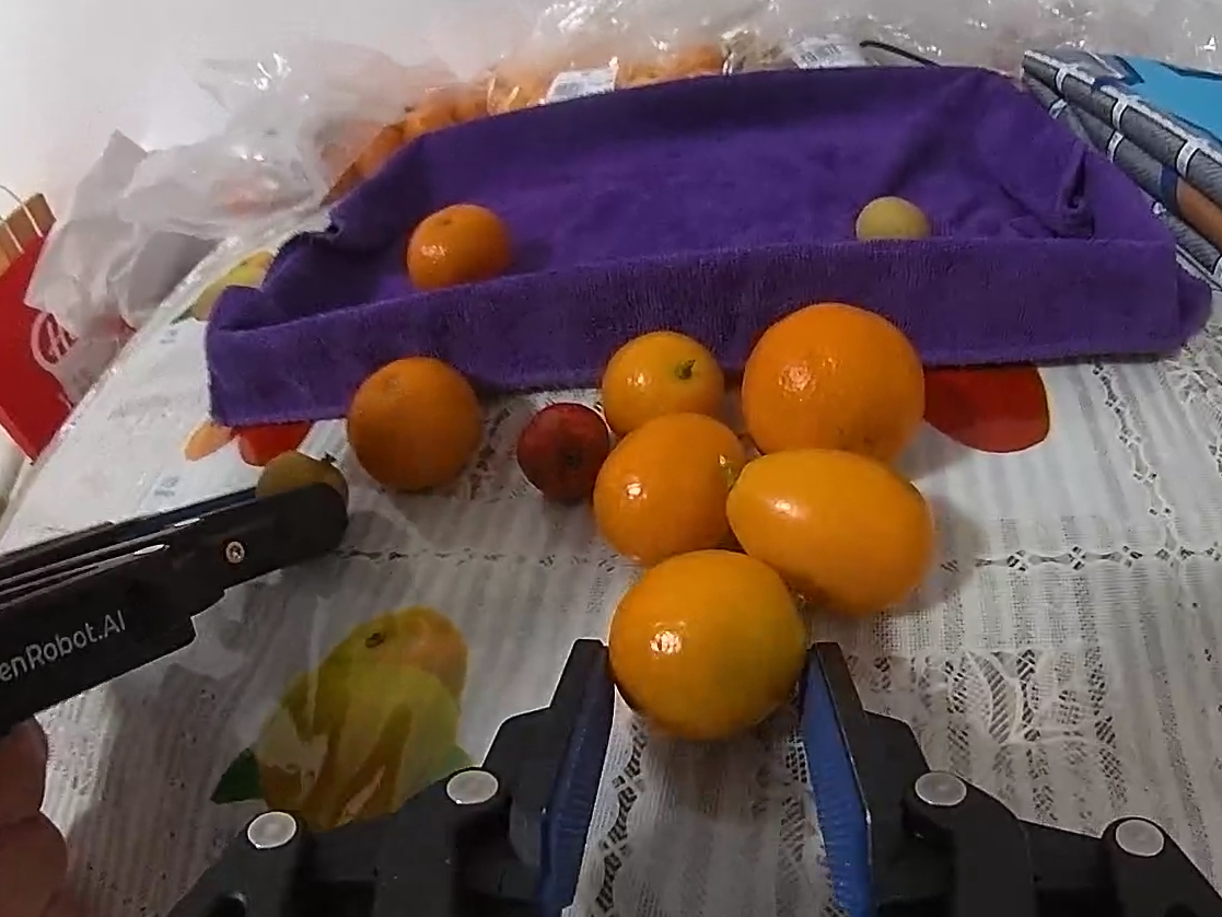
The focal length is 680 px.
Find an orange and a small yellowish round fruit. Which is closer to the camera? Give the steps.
Orange: at (708, 631), depth ≈ 10.8 cm
Small yellowish round fruit: at (891, 217), depth ≈ 20.6 cm
Depths: 10.8 < 20.6
Closer: orange
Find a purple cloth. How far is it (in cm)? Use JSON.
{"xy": [690, 207], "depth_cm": 26.8}
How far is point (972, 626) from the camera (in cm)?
13.3
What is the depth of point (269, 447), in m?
0.214
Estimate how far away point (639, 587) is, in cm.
11.7
